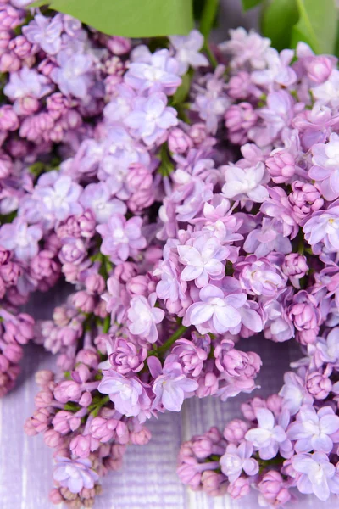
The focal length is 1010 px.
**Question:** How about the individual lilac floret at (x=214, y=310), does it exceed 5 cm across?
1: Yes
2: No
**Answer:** 2: No

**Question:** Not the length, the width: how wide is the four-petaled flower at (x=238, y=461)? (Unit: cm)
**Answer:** 1.4 cm

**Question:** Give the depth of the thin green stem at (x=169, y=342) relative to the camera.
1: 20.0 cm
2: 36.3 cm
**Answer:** 2: 36.3 cm

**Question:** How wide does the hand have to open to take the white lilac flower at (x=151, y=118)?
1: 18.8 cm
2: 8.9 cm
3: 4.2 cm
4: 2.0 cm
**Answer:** 4: 2.0 cm

